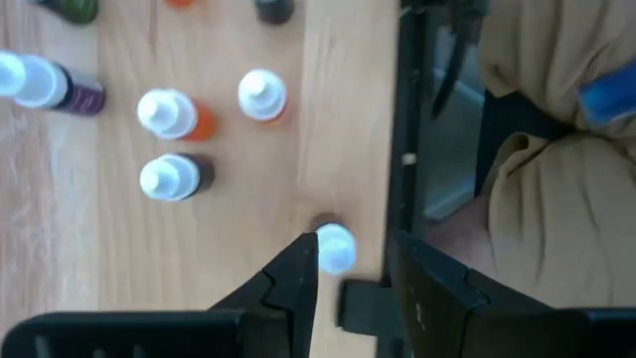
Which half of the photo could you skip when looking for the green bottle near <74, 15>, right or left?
right
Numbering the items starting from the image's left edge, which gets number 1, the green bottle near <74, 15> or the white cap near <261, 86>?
the green bottle
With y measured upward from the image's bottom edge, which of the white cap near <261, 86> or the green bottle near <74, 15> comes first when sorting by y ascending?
the white cap
